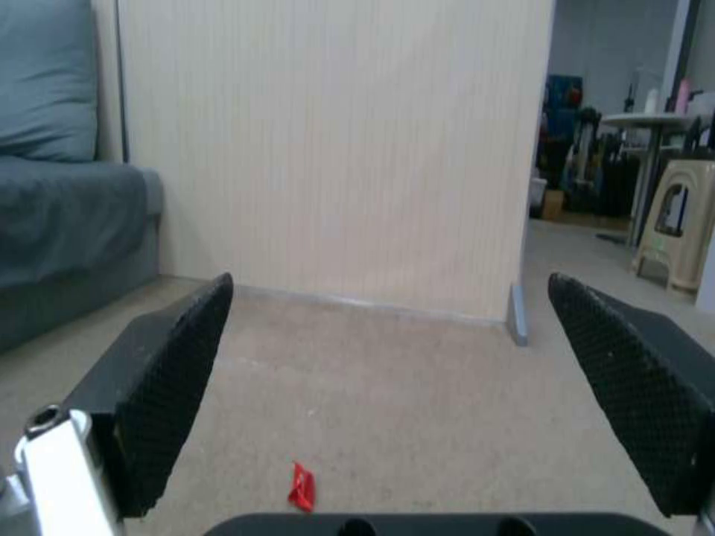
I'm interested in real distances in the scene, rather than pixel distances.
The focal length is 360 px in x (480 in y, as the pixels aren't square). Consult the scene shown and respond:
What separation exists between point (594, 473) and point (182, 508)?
646 millimetres

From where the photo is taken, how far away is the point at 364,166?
1.154m

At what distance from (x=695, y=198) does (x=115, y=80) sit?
2.400m

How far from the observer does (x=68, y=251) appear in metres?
0.869

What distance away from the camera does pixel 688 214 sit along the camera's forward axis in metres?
1.633

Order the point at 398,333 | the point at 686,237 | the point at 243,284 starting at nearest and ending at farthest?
the point at 398,333
the point at 243,284
the point at 686,237

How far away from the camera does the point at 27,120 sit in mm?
1020

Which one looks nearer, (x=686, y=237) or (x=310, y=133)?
(x=310, y=133)

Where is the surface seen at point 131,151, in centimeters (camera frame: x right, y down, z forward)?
(-78.7, -30.9, 125.6)

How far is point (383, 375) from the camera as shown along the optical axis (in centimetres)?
83.2

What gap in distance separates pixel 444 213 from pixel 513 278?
27.8 cm

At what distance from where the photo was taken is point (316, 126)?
45.19 inches

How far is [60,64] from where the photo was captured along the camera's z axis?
3.570ft

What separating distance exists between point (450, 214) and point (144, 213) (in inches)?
38.89

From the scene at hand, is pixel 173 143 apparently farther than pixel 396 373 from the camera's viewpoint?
Yes

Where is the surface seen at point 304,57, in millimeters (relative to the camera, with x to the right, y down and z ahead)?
(-158, -487, 1106)

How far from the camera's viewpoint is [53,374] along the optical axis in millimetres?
732

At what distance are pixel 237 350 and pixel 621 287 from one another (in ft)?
5.705

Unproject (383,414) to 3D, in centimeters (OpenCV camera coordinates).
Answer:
(5.2, 21.3, 70.5)

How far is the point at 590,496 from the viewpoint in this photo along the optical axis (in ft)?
1.812

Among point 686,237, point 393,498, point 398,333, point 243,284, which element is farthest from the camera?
point 686,237

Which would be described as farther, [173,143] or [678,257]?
[678,257]

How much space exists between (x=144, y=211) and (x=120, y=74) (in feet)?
1.192
